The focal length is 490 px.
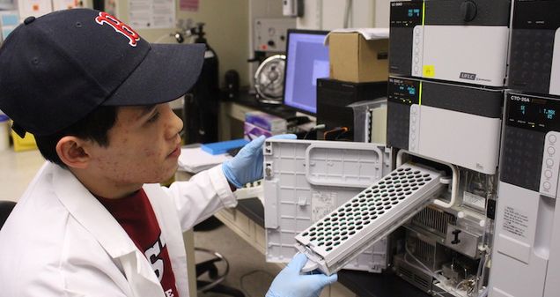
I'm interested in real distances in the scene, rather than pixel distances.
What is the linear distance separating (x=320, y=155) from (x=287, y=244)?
28 cm

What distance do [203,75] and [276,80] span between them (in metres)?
0.58

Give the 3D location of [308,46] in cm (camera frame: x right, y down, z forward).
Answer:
(13, -47, 225)

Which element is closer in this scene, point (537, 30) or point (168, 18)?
point (537, 30)

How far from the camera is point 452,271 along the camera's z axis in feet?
3.76

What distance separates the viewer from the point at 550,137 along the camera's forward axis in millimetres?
832

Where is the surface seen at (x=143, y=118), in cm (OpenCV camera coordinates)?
(-25, -6, 90)

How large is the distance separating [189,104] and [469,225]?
7.88 feet

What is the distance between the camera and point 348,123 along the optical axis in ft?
5.00

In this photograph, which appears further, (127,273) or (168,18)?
(168,18)

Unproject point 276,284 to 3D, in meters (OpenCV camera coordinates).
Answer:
(-0.01, 0.30, 1.07)

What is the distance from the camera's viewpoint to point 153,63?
0.90m

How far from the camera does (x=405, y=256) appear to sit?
1.25 metres

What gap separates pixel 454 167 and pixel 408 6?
36 centimetres

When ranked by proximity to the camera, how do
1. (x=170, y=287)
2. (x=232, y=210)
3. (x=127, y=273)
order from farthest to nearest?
(x=232, y=210)
(x=170, y=287)
(x=127, y=273)

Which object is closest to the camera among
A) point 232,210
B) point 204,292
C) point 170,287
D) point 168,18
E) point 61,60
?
point 61,60

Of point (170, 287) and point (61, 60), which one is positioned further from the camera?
point (170, 287)

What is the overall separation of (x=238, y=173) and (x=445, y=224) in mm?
629

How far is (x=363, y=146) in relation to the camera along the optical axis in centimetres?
123

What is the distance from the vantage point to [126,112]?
872 mm

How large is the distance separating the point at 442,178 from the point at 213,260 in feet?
6.58

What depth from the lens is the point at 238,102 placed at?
3.12m

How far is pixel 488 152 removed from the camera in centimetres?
95
